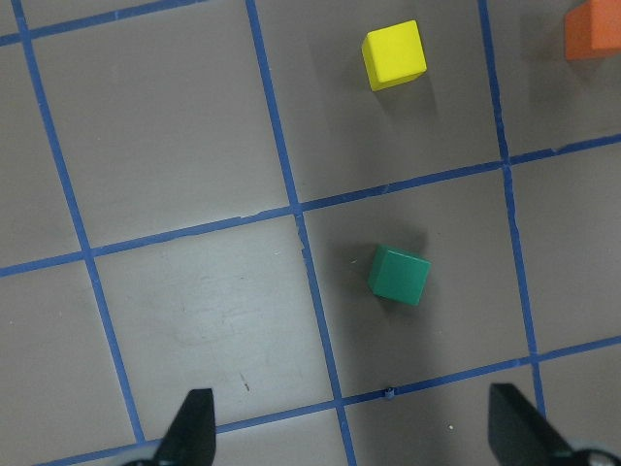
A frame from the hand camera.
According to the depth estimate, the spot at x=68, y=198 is 49.8 cm from the camera.
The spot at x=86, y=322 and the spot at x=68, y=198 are 14.4 cm apart.
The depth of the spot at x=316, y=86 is 49.1 cm.
